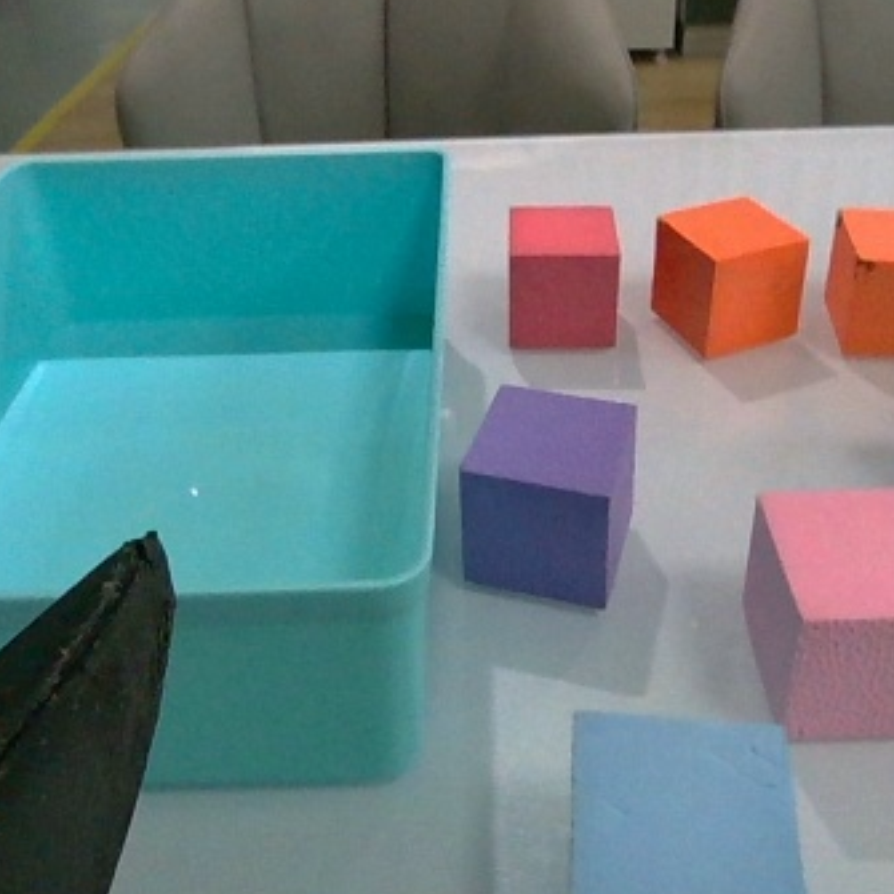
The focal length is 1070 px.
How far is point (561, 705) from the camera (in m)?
0.388
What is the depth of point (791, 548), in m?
0.364
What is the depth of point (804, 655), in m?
0.345
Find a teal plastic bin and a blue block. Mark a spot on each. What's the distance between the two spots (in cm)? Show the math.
Teal plastic bin: pixel (185, 350), depth ≈ 59.7 cm
Blue block: pixel (681, 801), depth ≈ 28.4 cm
Difference across the image ≈ 24.3 cm
Depth difference = 59.7 - 28.4 = 31.3 cm
Distance = sqrt(difference across the image^2 + depth difference^2) = sqrt(24.3^2 + 31.3^2) = 39.6 cm
